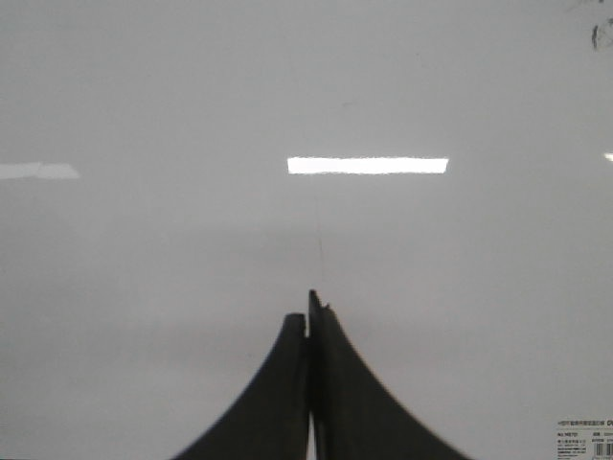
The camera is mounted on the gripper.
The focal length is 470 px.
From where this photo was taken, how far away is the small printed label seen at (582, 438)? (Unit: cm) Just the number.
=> 31.9
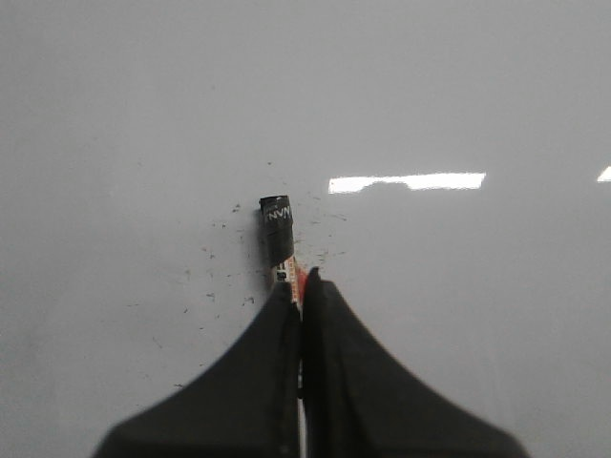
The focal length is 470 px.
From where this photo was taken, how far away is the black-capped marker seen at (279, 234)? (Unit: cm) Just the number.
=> 31.6
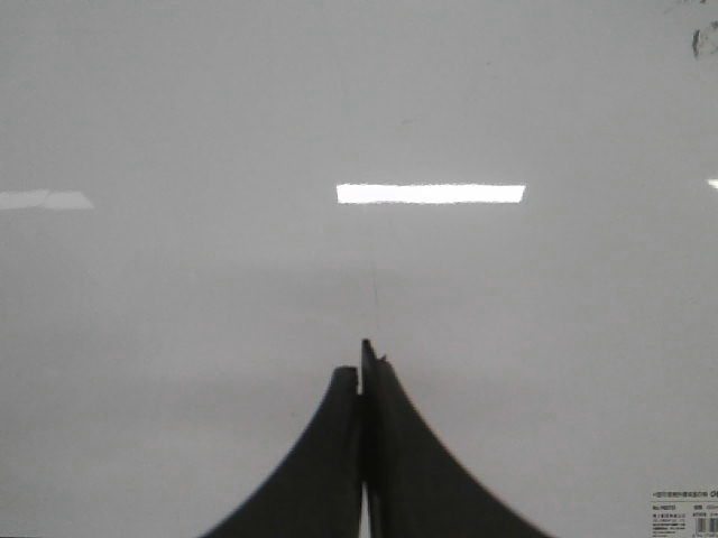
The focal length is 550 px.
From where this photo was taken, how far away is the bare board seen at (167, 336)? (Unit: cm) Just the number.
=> 32.7
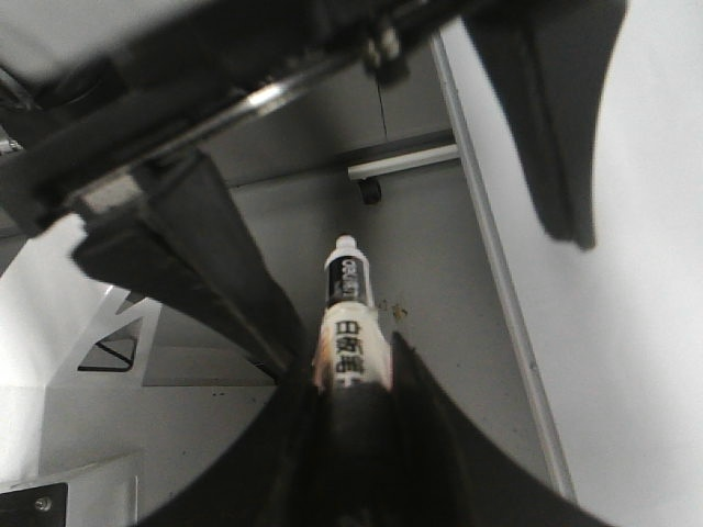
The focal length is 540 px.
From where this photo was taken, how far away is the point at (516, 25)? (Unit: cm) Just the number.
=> 11.6
